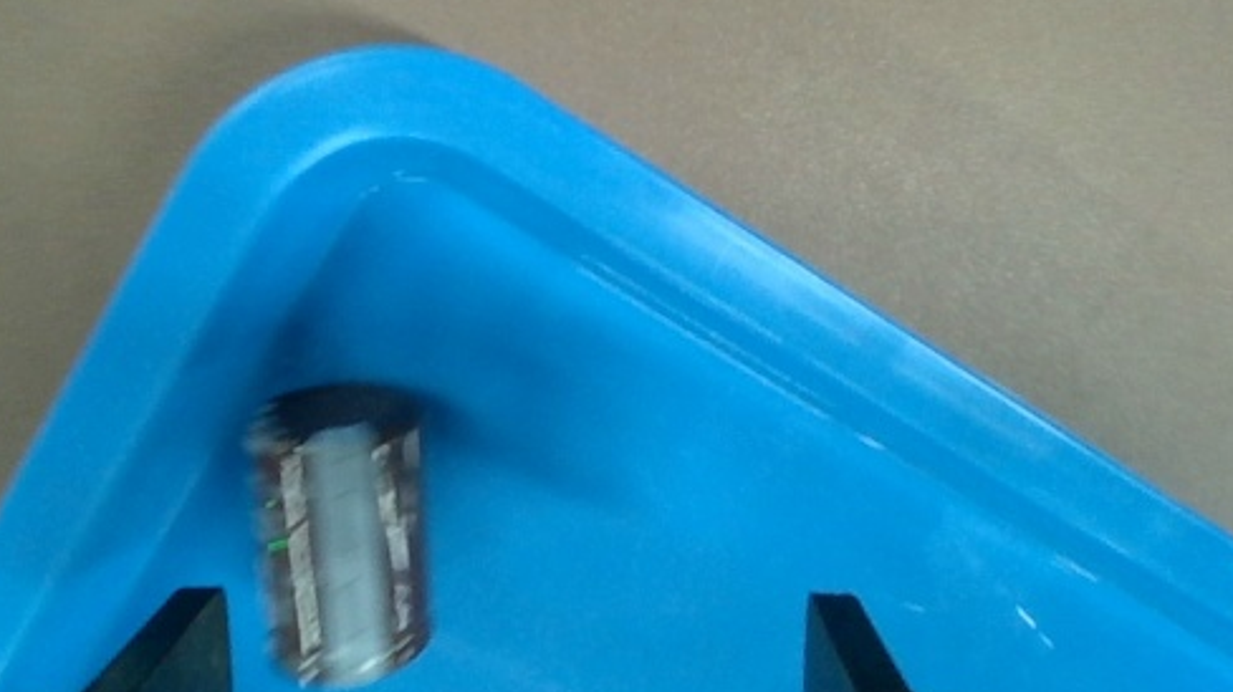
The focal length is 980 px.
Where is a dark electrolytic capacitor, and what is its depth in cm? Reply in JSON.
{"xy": [332, 448], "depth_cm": 15.2}
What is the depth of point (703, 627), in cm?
20.4
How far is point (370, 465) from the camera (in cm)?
15.4
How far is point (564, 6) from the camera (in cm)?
17.3
